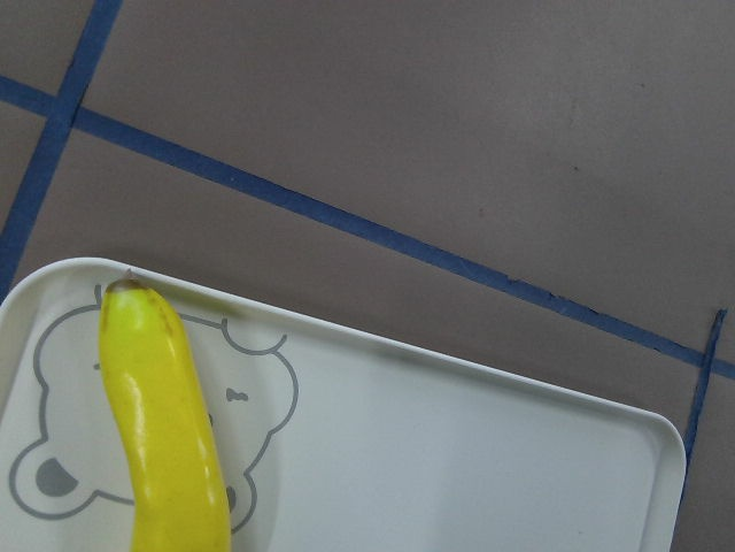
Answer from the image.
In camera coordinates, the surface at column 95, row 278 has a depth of 22.7 cm.
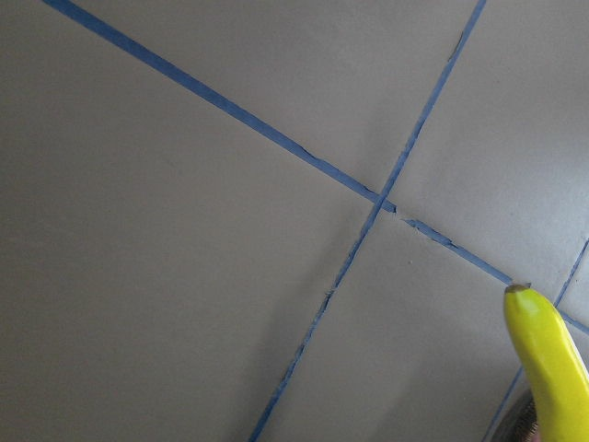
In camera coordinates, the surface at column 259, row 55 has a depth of 35.5 cm.
